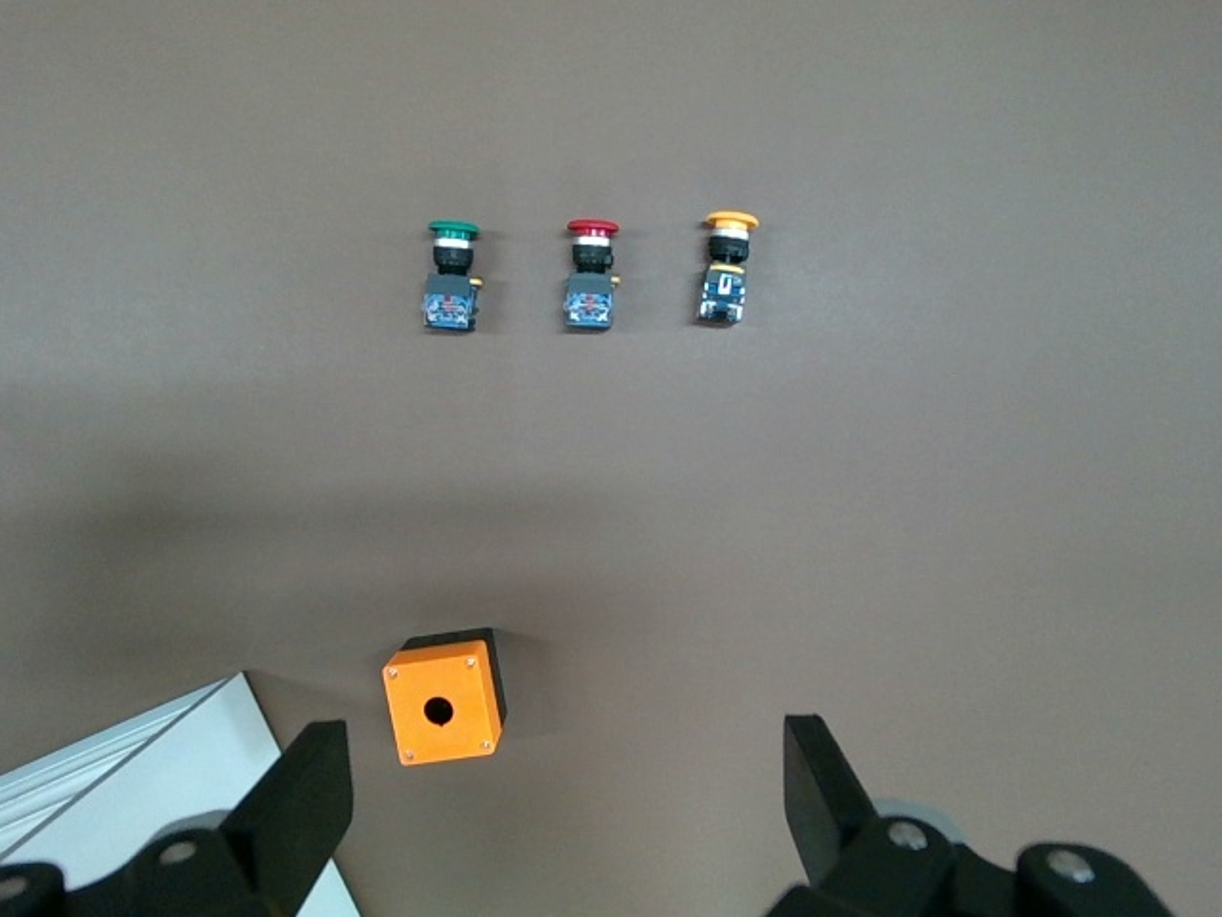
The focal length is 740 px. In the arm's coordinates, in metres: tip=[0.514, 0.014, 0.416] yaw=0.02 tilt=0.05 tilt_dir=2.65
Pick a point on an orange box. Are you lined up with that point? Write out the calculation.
Orange box: pixel (443, 679)
Going straight down, the gripper lands at: (620, 487)
Gap right in the picture ~ -0.130 m
Gap up in the picture ~ -0.132 m
Picture right, in the arm's axes = (cos(yaw), sin(yaw)) = (cos(0.02), sin(0.02)) = (1.000, 0.020)
Picture up, in the arm's axes = (-sin(yaw), cos(yaw)) = (-0.020, 1.000)
Move = gap right * picture right + gap up * picture up = -0.130 * (1.000, 0.020) + (-0.132) * (-0.020, 1.000) = (-0.127, -0.135) m
Target = tip + move = (0.514, 0.014) + (-0.127, -0.135) = (0.387, -0.121) m
Distance to move = sqrt((-0.127)**2 + (-0.135)**2) = 0.185 m
Lined up (within 0.02 m)? 0.185 >= 0.02, so no
